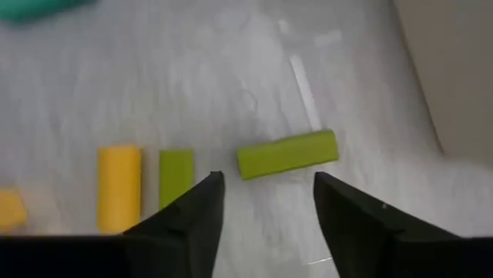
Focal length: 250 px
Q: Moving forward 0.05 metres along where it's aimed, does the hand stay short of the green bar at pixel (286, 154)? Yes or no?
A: yes
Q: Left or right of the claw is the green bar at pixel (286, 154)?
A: right
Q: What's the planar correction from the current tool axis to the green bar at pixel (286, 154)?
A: 0.021 metres right, then 0.024 metres down
